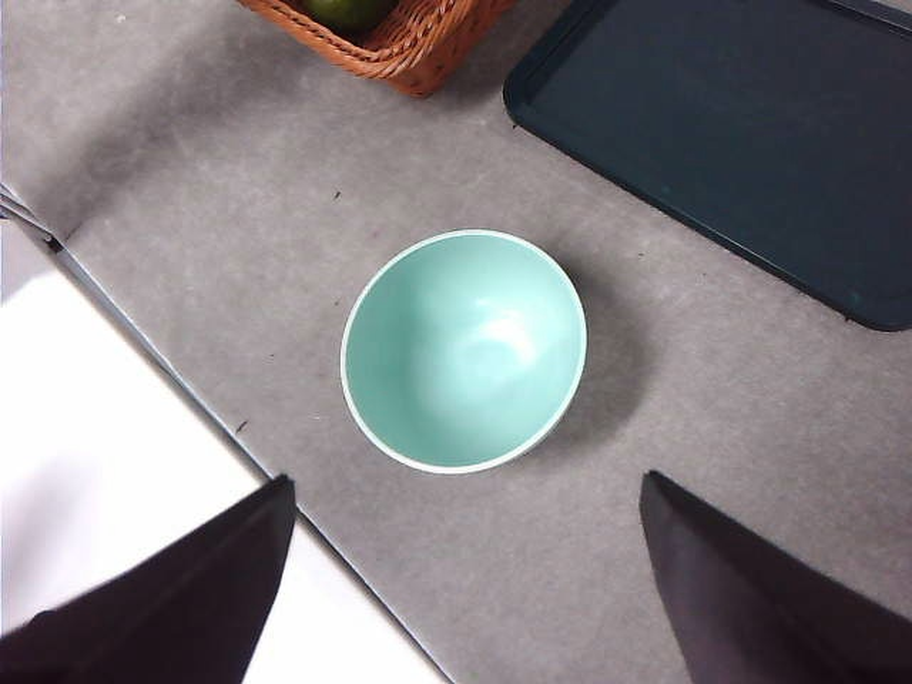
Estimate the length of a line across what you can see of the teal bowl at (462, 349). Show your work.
True size ≈ 11.7 cm
Edge pixels: (341, 351), (586, 351)
Apparent size = 586 - 341 = 245 px
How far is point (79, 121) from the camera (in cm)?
50.9
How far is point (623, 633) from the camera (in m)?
0.291
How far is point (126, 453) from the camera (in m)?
0.393
